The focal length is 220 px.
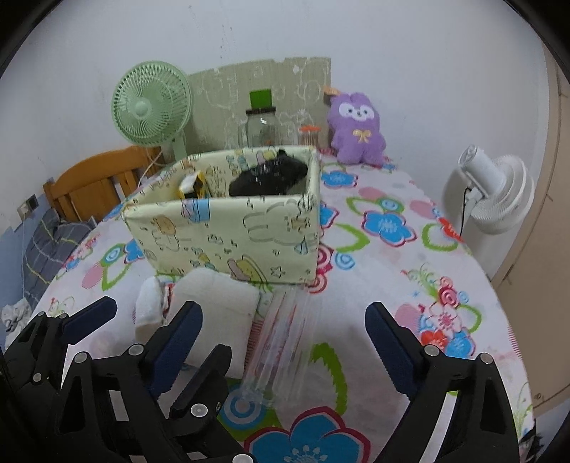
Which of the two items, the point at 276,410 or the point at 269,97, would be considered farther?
the point at 269,97

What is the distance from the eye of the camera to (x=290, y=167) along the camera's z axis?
24.0 centimetres

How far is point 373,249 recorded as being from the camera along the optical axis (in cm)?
25.0

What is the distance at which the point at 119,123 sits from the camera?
35.9 cm

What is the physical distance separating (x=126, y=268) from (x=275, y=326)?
23.0 cm

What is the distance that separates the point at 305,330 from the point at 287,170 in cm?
17.0

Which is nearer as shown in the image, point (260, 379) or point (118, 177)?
point (260, 379)

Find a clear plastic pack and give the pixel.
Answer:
(281, 342)

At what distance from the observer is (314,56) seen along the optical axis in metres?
0.426

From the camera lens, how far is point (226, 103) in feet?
1.735

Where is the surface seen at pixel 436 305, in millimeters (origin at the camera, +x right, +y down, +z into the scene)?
(156, 62, 177)

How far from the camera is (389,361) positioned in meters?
0.078

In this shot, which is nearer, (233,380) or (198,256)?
(233,380)

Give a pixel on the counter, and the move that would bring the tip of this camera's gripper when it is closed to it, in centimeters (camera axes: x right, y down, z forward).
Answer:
[392, 285], offset (11.2, 0.6, 7.6)

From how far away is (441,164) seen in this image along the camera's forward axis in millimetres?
572

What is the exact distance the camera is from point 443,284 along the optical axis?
19.5cm

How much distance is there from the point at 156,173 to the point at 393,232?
66.8cm

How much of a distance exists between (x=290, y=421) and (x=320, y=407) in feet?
0.078

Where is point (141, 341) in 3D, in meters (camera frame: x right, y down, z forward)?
(-0.134, 0.093, 0.161)
